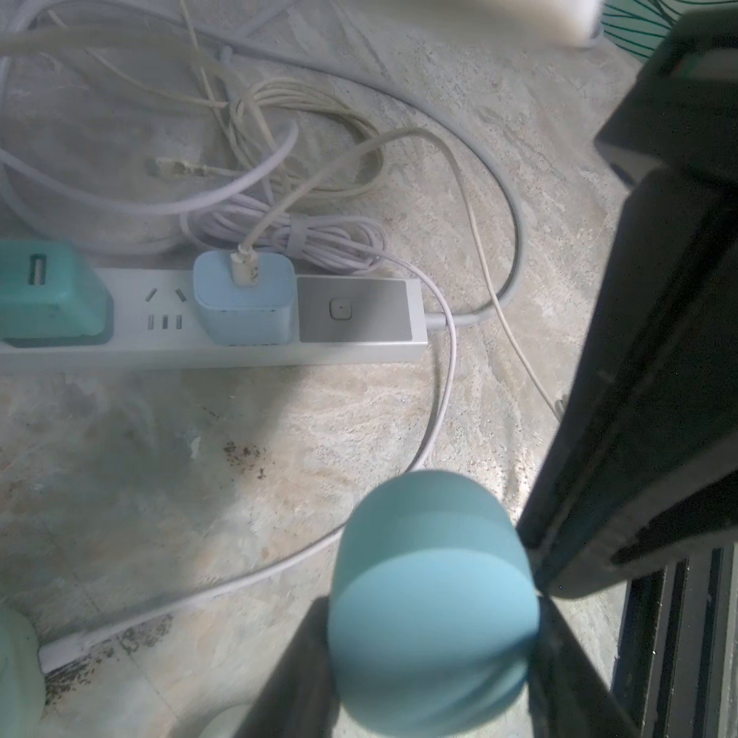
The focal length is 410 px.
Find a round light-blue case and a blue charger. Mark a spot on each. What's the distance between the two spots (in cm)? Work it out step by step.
Round light-blue case: at (433, 601), depth: about 7.4 cm
Blue charger: at (243, 300), depth: about 18.9 cm
Difference in the image plane: about 11.0 cm
Depth difference = 18.9 - 7.4 = 11.5 cm
Straight-line distance = sqrt(difference in the image plane^2 + depth difference^2) = sqrt(11.0^2 + 11.5^2) = 15.9 cm
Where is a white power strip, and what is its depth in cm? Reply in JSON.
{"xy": [134, 345], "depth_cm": 21.0}
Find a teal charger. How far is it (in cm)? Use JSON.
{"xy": [24, 288], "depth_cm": 16.1}
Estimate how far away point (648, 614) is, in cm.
27.9
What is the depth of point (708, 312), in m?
0.068
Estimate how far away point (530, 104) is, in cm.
37.9
